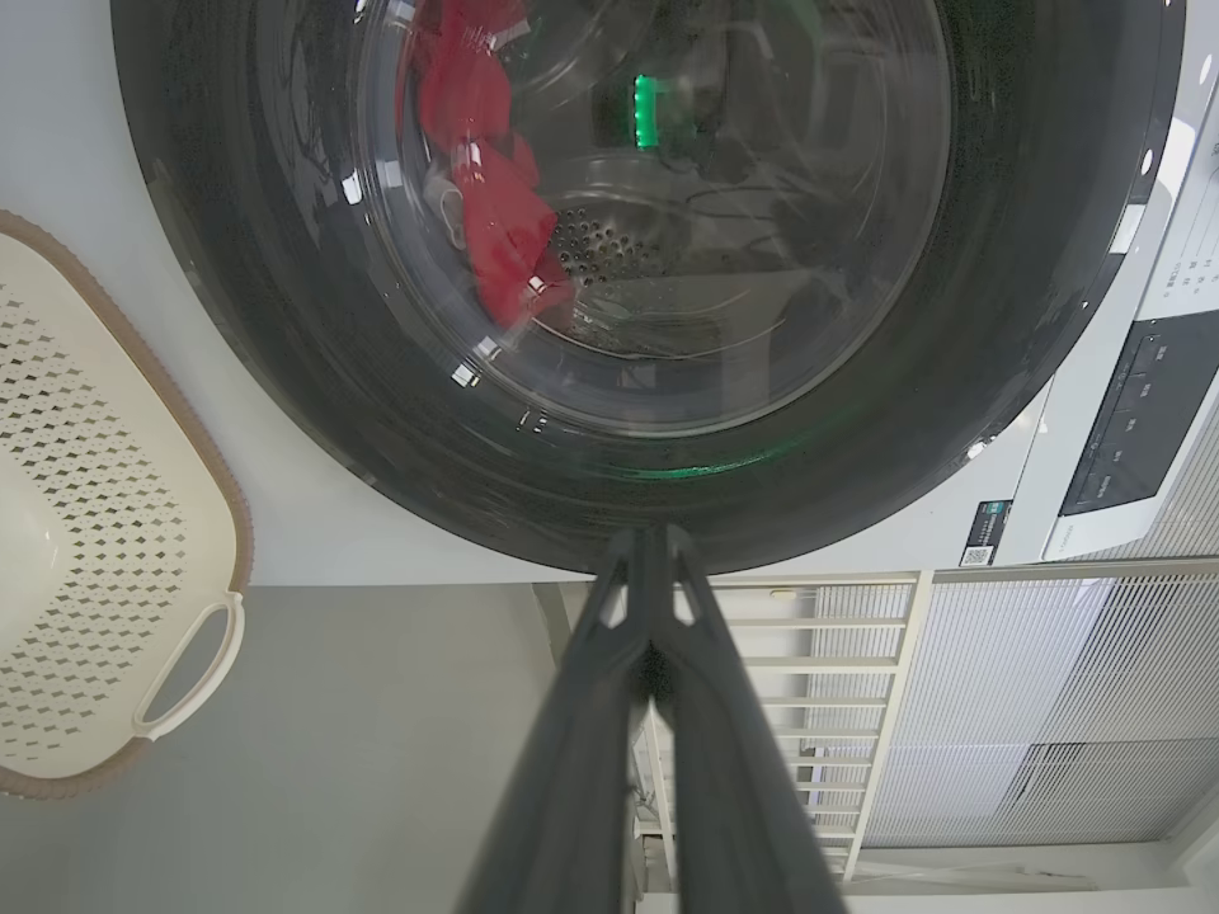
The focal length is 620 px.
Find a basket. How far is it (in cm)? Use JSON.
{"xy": [42, 512], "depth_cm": 42.7}
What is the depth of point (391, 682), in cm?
93.1
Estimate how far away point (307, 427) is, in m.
0.373
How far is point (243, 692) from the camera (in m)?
0.631
